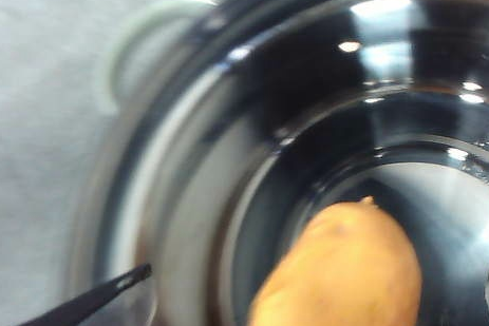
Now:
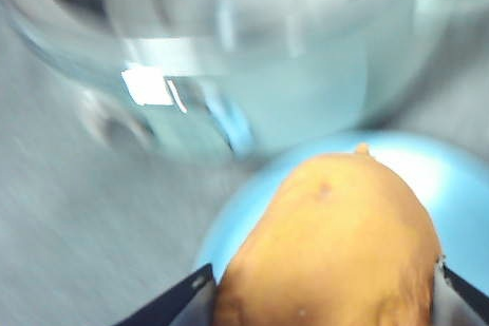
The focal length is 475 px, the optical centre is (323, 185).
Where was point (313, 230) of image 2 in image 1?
moved
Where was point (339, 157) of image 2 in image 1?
moved
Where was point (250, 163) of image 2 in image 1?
out of view
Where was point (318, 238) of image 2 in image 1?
moved
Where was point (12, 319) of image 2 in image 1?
out of view
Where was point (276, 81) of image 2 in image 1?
out of view
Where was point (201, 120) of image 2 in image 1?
out of view
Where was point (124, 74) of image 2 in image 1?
out of view
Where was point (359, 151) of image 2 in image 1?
moved
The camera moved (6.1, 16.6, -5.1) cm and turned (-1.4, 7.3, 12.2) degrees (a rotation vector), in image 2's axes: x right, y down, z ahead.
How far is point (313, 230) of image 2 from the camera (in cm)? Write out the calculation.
Match in image 1: it moved, so can't triangulate
Estimated depth ≈ 11.7 cm
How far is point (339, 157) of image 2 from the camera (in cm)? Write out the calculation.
Match in image 1: it moved, so can't triangulate
Estimated depth ≈ 13.3 cm
